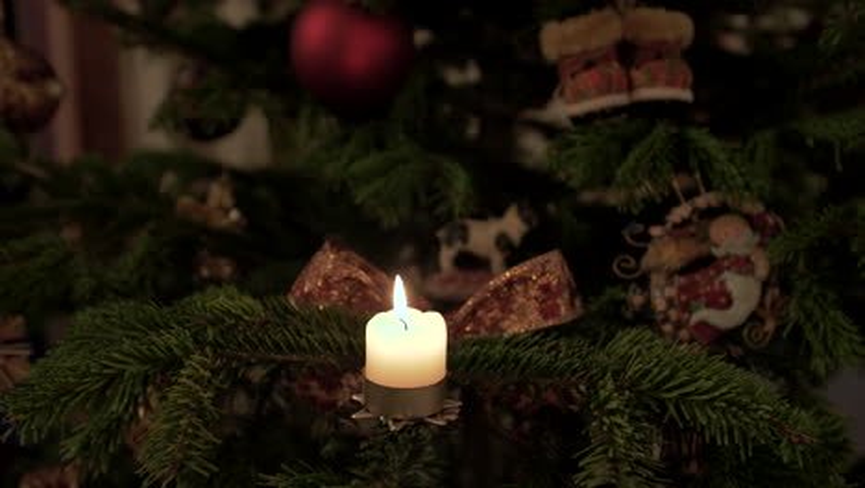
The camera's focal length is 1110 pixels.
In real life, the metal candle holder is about 4.7 cm long.
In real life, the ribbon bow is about 14.8 cm long.
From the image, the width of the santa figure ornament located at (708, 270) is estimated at 8.3 cm.
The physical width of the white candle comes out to 3.6 cm.
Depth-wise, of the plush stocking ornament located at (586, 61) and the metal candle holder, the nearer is the metal candle holder.
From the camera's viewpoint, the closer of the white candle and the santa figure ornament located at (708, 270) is the white candle.
